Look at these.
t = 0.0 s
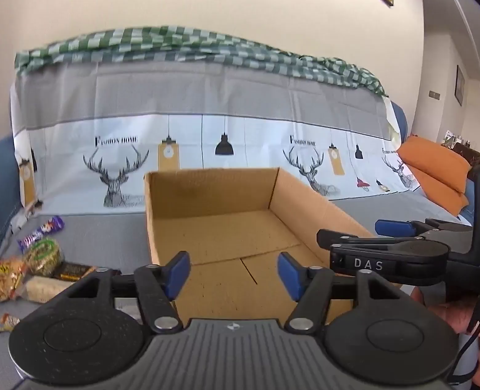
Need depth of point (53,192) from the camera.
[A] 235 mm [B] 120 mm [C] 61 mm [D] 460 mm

[D]

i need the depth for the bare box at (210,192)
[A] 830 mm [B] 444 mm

[B]

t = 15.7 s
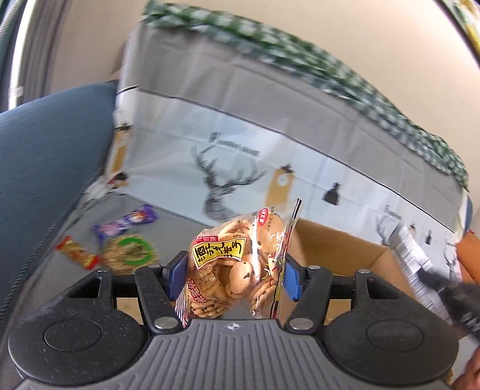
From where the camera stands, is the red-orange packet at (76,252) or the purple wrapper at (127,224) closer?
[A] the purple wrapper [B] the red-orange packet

[B]

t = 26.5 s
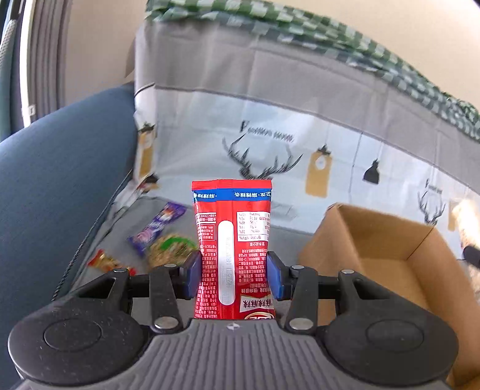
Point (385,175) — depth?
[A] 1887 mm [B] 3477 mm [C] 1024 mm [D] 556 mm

[D]

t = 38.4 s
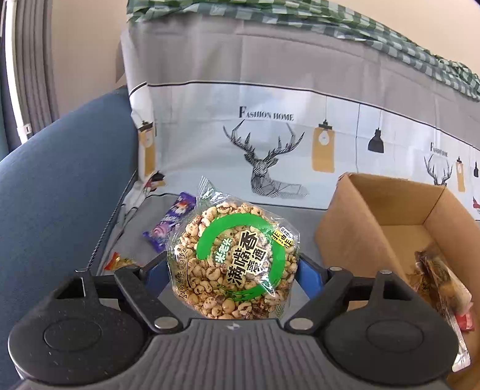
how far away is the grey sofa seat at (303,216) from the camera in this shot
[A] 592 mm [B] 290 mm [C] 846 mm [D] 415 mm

[D]

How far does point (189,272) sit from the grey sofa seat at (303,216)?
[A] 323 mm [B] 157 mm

[A]

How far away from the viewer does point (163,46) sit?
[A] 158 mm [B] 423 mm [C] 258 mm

[B]

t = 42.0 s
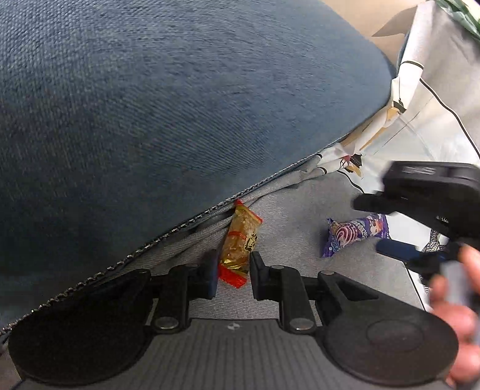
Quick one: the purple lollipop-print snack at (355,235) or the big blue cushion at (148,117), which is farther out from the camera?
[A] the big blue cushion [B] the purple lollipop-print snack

[B]

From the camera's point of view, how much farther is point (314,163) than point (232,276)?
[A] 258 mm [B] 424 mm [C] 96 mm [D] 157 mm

[C]

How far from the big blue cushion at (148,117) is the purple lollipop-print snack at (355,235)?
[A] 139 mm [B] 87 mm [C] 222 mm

[C]

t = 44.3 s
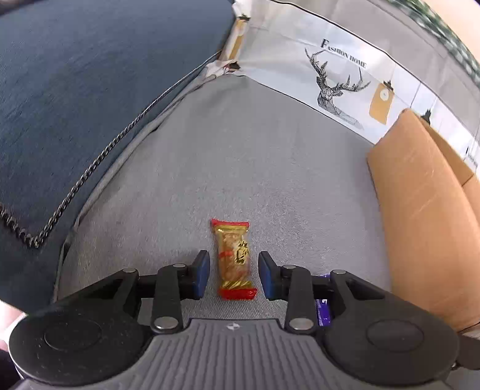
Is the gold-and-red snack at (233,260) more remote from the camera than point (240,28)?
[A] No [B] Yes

[A]

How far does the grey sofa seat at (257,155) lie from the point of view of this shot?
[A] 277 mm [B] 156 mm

[A]

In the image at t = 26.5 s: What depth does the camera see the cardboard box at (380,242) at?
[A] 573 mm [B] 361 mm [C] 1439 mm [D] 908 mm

[B]

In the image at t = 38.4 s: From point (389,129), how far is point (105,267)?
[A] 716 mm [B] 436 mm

[A]

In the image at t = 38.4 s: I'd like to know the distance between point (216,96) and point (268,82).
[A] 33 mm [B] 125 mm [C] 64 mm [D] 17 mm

[B]

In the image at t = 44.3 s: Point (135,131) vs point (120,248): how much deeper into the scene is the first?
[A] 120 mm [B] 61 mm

[B]

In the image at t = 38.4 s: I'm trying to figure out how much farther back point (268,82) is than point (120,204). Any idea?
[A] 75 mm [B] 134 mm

[B]

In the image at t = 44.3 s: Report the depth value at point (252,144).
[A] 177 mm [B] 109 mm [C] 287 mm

[C]

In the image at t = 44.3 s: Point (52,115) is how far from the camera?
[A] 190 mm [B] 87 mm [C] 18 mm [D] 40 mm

[B]

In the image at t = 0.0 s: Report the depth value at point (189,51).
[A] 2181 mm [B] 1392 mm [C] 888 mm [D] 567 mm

[D]

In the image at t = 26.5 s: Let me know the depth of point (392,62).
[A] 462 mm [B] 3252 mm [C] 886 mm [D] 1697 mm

[A]

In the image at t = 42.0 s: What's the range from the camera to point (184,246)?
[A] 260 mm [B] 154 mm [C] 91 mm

[B]

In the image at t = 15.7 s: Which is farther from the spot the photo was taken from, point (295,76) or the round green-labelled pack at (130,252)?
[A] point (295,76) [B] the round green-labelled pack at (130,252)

[A]

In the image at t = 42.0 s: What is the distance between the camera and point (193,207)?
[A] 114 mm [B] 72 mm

[A]

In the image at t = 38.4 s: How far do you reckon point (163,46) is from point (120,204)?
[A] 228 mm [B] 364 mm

[B]

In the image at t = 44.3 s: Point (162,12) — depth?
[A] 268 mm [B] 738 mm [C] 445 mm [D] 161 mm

[D]

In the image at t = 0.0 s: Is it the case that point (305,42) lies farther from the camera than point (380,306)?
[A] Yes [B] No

[A]

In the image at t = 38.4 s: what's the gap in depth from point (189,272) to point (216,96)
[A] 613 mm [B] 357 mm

[B]

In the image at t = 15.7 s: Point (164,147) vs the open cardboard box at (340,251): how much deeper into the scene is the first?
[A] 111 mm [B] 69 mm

[A]

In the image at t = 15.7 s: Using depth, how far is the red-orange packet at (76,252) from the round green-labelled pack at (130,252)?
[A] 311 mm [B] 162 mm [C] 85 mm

[C]

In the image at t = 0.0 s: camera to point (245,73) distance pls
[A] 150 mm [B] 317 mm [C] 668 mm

[C]

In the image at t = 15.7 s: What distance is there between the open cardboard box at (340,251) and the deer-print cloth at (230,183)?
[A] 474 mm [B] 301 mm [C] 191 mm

[B]

